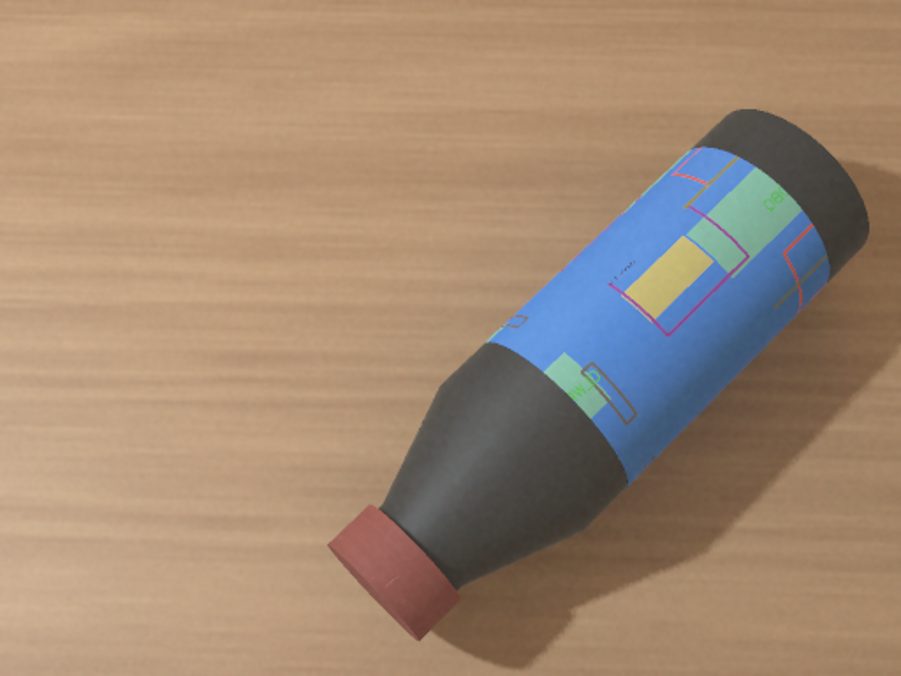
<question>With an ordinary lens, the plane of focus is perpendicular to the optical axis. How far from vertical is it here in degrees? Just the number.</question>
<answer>70</answer>
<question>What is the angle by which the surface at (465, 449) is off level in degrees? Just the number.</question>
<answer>26</answer>
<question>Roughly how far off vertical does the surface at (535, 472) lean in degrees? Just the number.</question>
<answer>59</answer>
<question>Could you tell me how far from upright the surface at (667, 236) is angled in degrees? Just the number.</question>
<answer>71</answer>
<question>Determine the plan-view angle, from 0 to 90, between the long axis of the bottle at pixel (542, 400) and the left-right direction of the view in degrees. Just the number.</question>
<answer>45</answer>
